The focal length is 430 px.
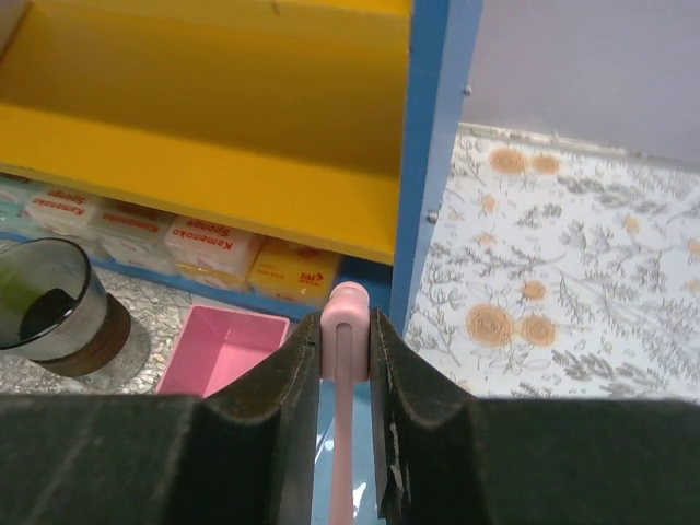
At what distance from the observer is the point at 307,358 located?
101 millimetres

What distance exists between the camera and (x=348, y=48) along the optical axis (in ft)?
1.131

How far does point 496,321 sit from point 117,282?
35.1 cm

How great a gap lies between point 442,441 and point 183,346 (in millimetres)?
290

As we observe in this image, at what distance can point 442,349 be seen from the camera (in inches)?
14.14

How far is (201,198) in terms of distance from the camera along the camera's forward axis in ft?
0.886

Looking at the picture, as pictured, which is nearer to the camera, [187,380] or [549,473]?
[549,473]

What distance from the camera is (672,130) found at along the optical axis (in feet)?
1.508

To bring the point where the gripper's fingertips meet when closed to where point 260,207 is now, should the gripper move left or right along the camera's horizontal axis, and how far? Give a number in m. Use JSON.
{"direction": "left", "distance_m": 0.054}

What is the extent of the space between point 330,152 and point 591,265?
0.892 feet

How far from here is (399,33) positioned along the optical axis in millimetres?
136

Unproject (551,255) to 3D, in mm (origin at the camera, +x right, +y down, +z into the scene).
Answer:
(190, -11, 404)

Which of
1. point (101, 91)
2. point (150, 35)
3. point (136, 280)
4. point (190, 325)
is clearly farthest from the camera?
point (136, 280)

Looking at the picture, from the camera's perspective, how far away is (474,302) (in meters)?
0.381

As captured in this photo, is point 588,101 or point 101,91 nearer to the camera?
point 101,91

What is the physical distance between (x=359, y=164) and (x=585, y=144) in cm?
33.9

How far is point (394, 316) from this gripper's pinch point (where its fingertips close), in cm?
16.0

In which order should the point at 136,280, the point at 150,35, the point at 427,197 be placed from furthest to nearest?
the point at 136,280, the point at 150,35, the point at 427,197

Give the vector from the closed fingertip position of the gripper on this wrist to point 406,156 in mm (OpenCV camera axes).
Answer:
(25, -65, 29)

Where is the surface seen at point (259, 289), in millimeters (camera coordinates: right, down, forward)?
(-77, 19, 363)

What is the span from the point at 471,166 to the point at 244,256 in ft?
0.889

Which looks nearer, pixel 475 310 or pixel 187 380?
pixel 187 380

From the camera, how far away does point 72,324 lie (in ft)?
0.881

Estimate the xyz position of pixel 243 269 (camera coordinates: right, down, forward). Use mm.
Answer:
(-87, 2, 350)

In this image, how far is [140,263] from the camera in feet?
1.260

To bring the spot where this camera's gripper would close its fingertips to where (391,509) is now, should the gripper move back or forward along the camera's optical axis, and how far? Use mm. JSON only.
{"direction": "back", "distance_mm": 77}

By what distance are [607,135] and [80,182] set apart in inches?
20.56
